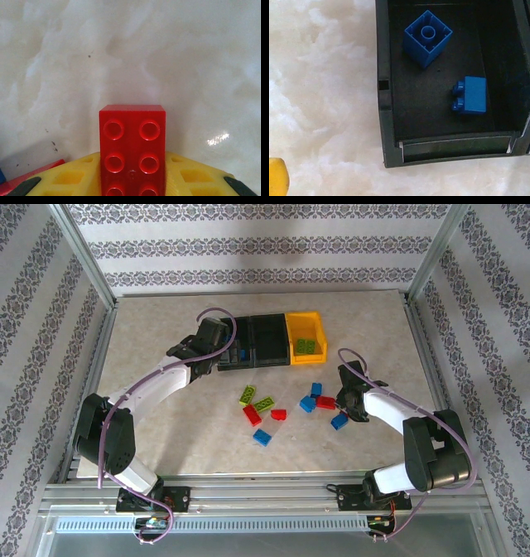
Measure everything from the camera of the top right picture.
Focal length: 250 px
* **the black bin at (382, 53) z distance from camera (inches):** 7
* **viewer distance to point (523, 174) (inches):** 9
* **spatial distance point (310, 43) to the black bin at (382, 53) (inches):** 5
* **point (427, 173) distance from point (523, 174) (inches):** 4
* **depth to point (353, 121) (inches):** 10
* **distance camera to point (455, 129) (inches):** 10
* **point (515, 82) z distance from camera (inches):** 8
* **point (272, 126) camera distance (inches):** 10
